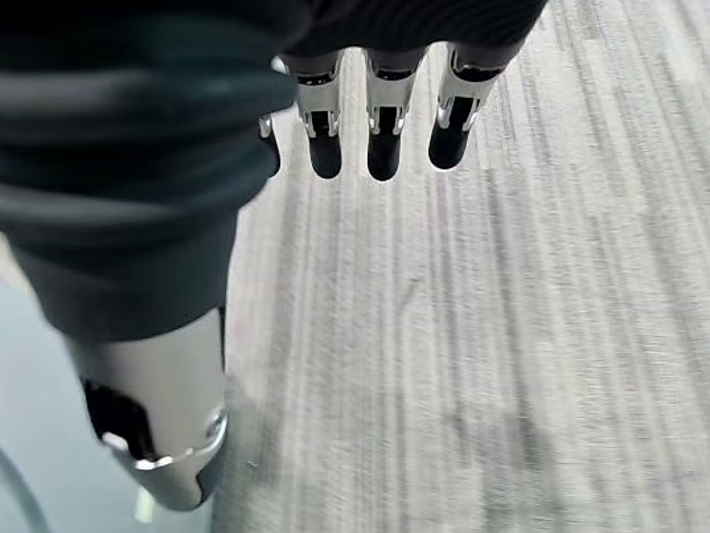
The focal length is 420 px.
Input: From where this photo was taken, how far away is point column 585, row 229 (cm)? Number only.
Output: 49.7
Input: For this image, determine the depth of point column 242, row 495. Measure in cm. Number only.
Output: 43.0
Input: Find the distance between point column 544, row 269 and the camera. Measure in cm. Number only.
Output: 48.5
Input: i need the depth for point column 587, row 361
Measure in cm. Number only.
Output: 44.1
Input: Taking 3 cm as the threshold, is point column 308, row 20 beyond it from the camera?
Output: Yep
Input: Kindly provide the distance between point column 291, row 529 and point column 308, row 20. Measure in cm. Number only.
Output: 47.0
